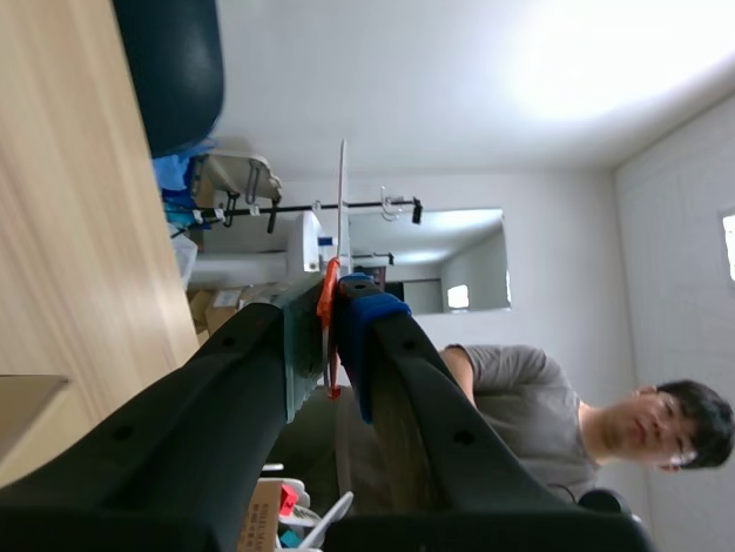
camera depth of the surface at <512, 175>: 2.565 m
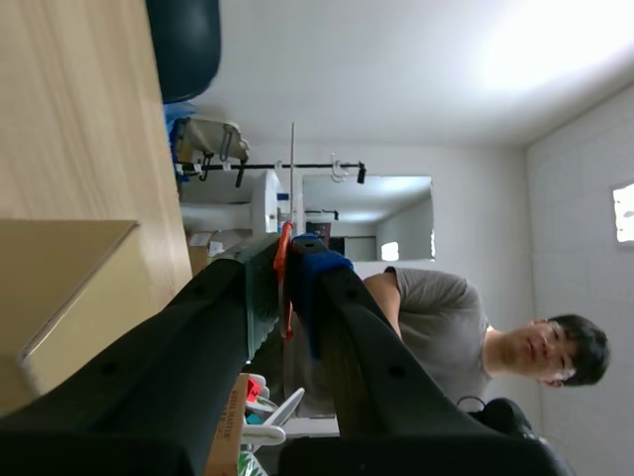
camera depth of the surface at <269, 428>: 0.656 m
